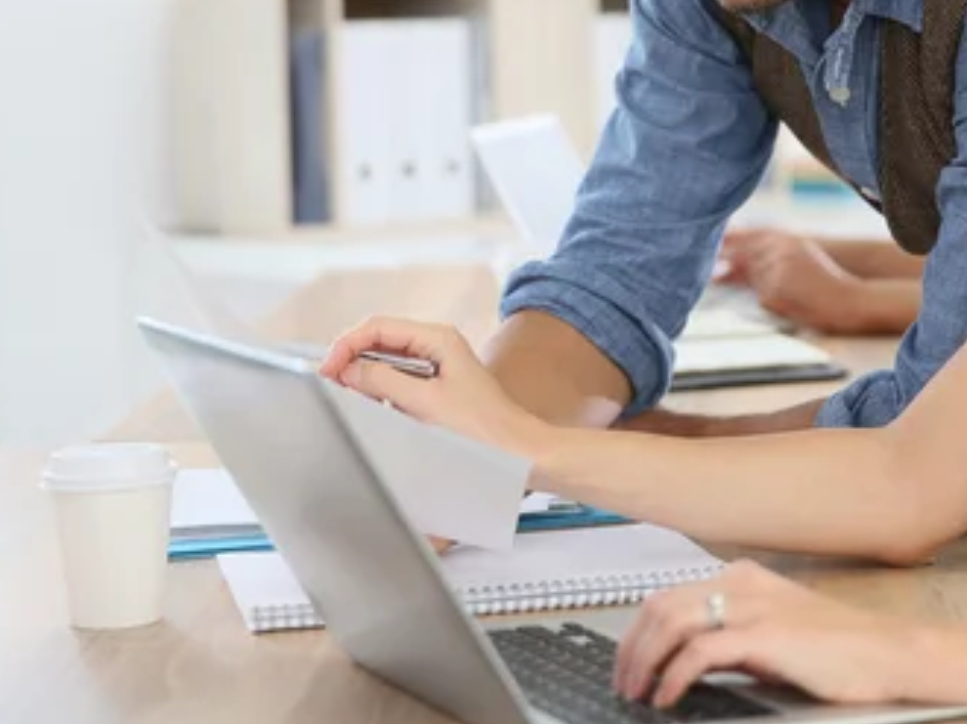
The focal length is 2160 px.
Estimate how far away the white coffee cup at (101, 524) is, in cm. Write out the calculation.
Edge pixels: (109, 443), (109, 629)
Physical size: about 10.3 cm
Apparent size = 629 - 443 = 186 px
Distance = focal length * physical size / apparent size = 2160 * 10.3 / 186 = 119.6 cm
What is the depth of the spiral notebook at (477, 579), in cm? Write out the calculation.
Edge pixels: (232, 595), (716, 560)
Physical size: about 28.1 cm
Apparent size = sqrt((716 - 232)^2 + (595 - 560)^2) = 485 px
Distance = focal length * physical size / apparent size = 2160 * 28.1 / 485 = 125.1 cm
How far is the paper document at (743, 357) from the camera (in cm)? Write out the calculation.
Edge pixels: (672, 361), (832, 357)
Physical size: about 15.1 cm
Apparent size = sqrt((832 - 672)^2 + (361 - 357)^2) = 160 px
Distance = focal length * physical size / apparent size = 2160 * 15.1 / 160 = 203.8 cm
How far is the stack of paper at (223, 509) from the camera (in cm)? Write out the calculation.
Edge pixels: (168, 544), (272, 544)
Physical size: about 6.8 cm
Apparent size = 272 - 168 = 104 px
Distance = focal length * physical size / apparent size = 2160 * 6.8 / 104 = 141.2 cm
